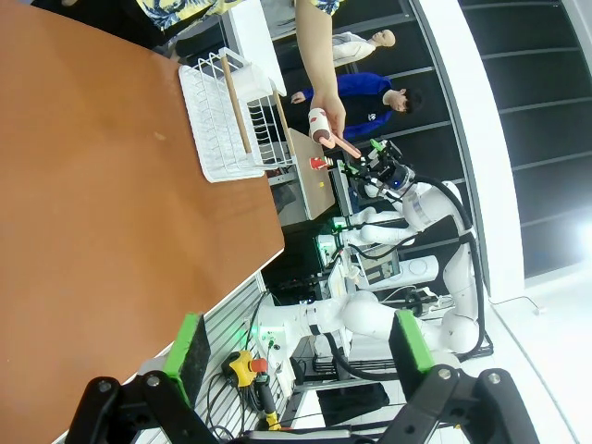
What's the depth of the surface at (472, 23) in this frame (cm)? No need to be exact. It's 291 cm away.
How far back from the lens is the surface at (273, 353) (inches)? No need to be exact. 40 in.
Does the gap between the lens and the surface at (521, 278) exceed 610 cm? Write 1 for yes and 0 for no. 0
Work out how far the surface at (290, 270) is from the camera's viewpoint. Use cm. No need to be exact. 213 cm from the camera.
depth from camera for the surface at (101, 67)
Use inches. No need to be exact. The depth is 18 in.
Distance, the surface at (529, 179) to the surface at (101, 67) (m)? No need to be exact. They're about 4.16 m apart.
